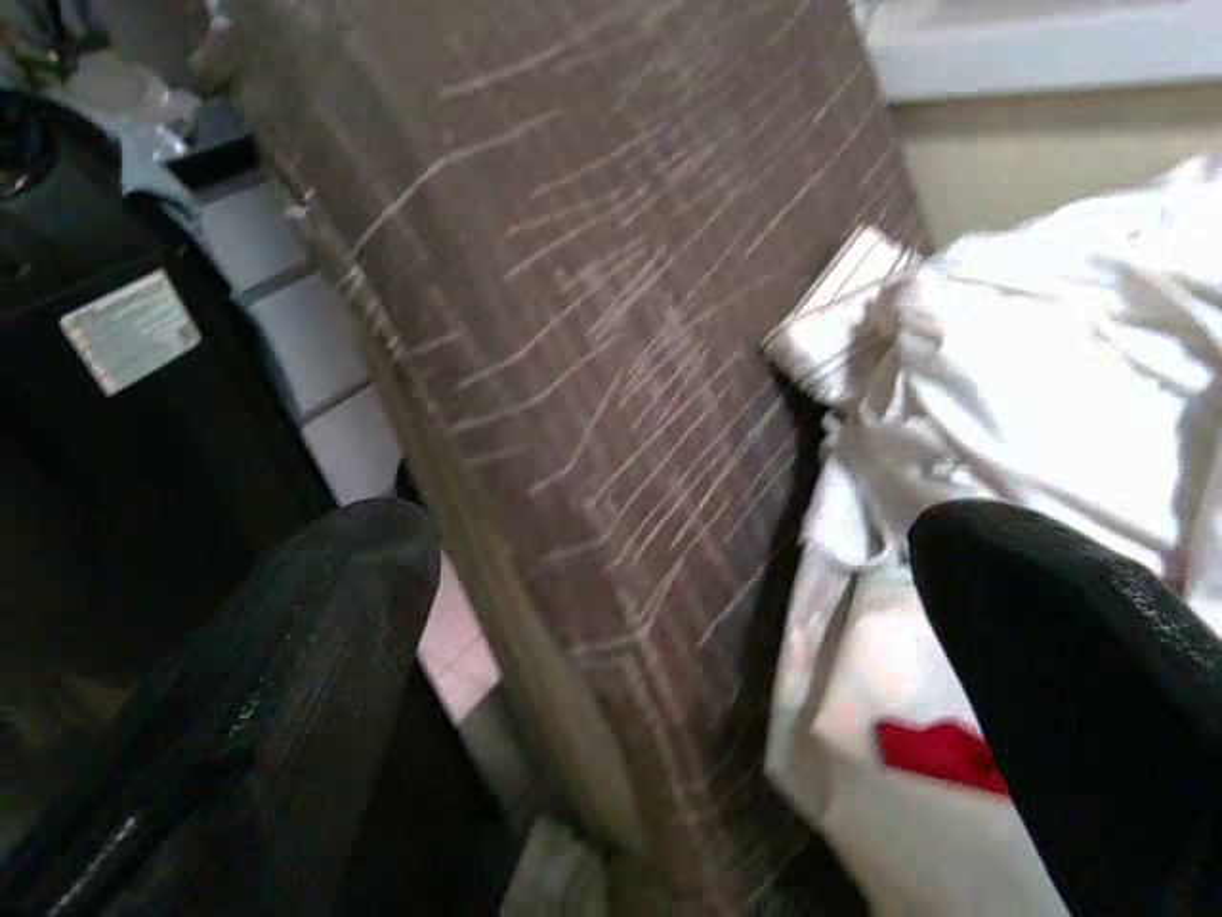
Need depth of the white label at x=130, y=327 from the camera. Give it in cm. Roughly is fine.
44 cm

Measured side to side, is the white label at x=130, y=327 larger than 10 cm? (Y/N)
N

